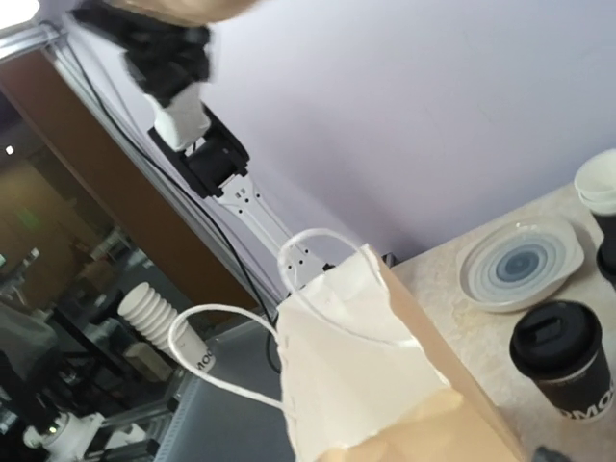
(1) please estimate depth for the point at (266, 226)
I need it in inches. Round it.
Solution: 27 inches
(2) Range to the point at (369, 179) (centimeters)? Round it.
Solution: 90 centimeters
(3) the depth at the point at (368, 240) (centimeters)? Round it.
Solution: 98 centimeters
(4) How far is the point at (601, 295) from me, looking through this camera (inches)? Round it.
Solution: 22 inches
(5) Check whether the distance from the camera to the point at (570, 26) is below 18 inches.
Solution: no
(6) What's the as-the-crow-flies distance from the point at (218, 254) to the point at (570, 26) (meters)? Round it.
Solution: 0.77 meters
